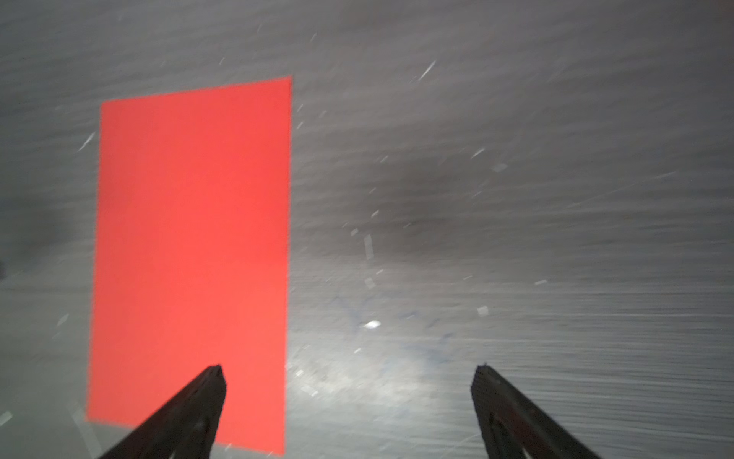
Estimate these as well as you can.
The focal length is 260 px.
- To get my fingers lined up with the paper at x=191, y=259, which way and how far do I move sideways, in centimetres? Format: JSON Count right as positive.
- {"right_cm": -15.0}
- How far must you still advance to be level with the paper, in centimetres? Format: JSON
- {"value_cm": 13.6}
